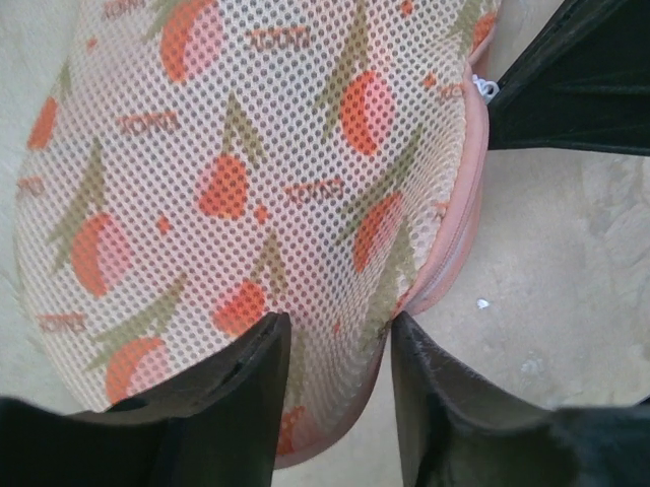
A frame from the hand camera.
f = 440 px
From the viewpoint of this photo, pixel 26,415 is 4.1 cm away.
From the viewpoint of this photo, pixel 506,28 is 21.7 cm away.
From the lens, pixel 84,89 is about 16.1 cm away.
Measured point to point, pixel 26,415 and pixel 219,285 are 12.1 cm apart.
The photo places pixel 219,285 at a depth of 16.1 cm.
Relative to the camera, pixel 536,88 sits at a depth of 14.4 cm.
